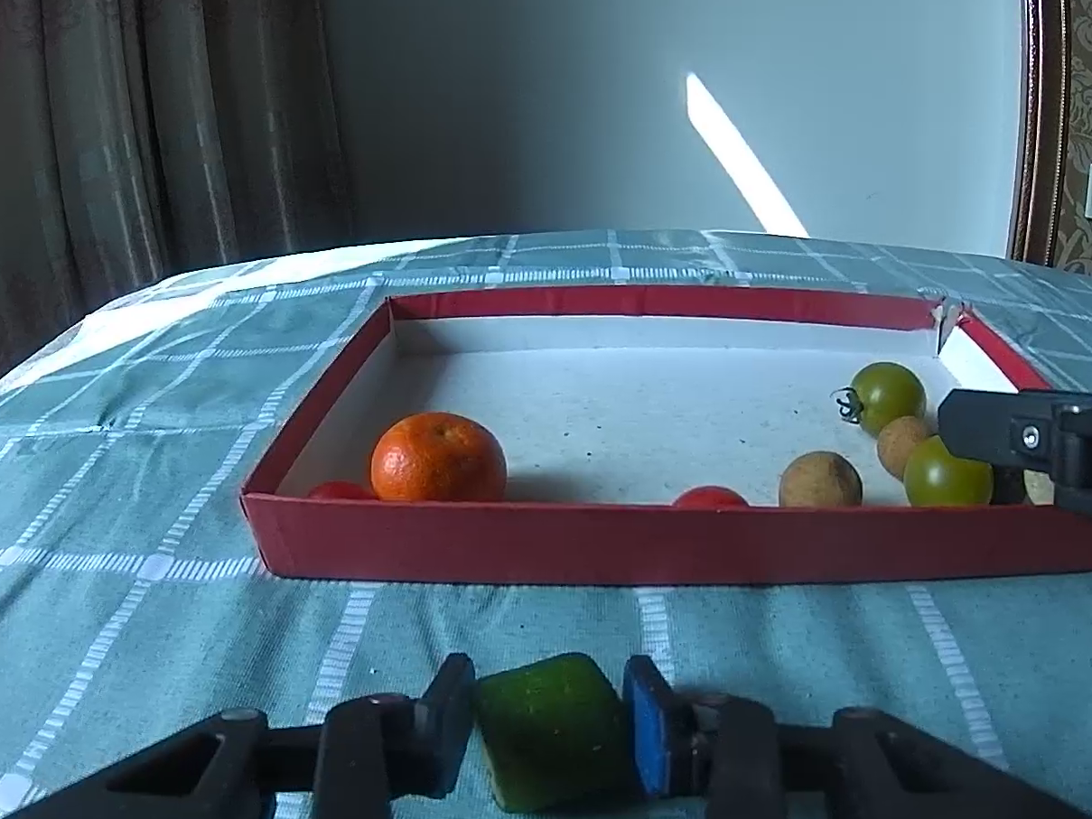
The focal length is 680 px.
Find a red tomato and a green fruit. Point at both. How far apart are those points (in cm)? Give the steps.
Red tomato: at (711, 494), depth ≈ 20.0 cm
Green fruit: at (937, 478), depth ≈ 20.4 cm
Offset across the image ≈ 8.4 cm
Depth offset = 20.4 − 20.0 = 0.4 cm
Distance = √(offset across the image² + depth offset²) = √(8.4² + 0.4²) = 8.4 cm
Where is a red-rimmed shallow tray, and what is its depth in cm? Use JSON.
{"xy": [615, 396], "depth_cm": 30.1}
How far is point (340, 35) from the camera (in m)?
1.010
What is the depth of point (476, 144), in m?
1.089
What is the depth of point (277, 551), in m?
0.204
